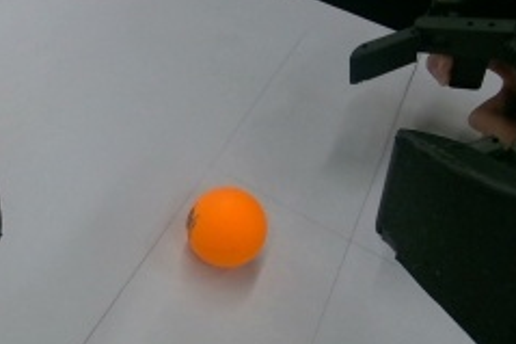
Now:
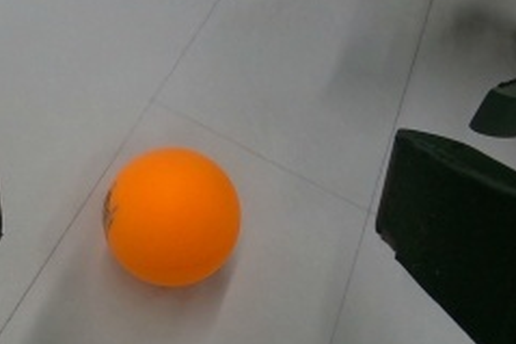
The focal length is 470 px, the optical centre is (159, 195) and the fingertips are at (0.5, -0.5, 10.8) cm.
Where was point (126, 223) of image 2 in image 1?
[204, 223]
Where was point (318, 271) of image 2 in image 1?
[315, 274]
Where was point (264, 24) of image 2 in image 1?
[282, 122]
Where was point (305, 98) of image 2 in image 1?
[309, 169]
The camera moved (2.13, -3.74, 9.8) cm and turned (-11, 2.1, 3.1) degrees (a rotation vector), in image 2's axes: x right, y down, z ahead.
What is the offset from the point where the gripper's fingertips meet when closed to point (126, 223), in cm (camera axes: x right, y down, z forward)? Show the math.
In image 1: (204, 223)
Lens distortion: small
Without the rotation = (204, 223) rotated by (11, -2.1, -3.1) degrees = (186, 130)
Parallax in y = 130 - 223 = -93 px
Pixels from centre = 130 - 195 = -65 px
Depth = (focal length * move down - pixels from centre * move ahead) / parallax = (470 * (-3.74) - (-65) * 9.8) / (-93) = (-1757.8 - (-637)) / (-93) = -1120.8 / (-93) = 12.1 cm
Right of the camera = (x - centre x) * depth / focal length = (126 - 159) * 12.1 / 470 = -0.8 cm
Down from the camera = (y - centre y) * depth / focal length = (223 - 195) * 12.1 / 470 = 0.7 cm
Offset = (right, down, depth) - fingertips = (-0.8, 0.7, 12.1) - (0.5, -0.5, 10.8) = (-1.3, 1.2, 1.3) cm
Between the fingers? maybe
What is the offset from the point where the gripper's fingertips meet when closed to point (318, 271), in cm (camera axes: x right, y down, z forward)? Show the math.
In image 1: (315, 274)
Lens distortion: small
Without the rotation = (315, 274) rotated by (11, -2.1, -3.1) degrees = (296, 175)
Parallax in y = 175 - 271 = -96 px
Pixels from centre = 175 - 195 = -20 px
Depth = (focal length * move down - pixels from centre * move ahead) / parallax = (470 * (-3.74) - (-20) * 9.8) / (-96) = (-1757.8 - (-196)) / (-96) = -1561.8 / (-96) = 16.3 cm
Right of the camera = (x - centre x) * depth / focal length = (318 - 159) * 16.3 / 470 = 5.5 cm
Down from the camera = (y - centre y) * depth / focal length = (271 - 195) * 16.3 / 470 = 2.6 cm
Offset = (right, down, depth) - fingertips = (5.5, 2.6, 16.3) - (0.5, -0.5, 10.8) = (5.0, 3.1, 5.5) cm
Between the fingers? no
